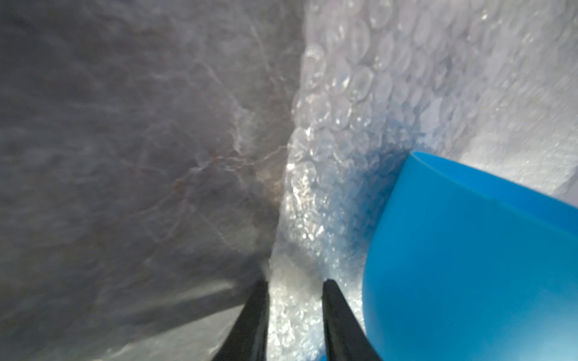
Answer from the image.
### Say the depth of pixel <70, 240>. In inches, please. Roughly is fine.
Estimated at 2 in.

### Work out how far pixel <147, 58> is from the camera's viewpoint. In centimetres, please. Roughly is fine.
Pixel <147, 58> sits about 4 cm away.

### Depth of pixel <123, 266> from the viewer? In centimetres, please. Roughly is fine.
Estimated at 6 cm.

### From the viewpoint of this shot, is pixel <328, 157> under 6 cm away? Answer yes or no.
No

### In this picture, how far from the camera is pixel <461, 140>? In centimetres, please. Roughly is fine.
Depth: 12 cm.

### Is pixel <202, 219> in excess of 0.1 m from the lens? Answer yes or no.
No

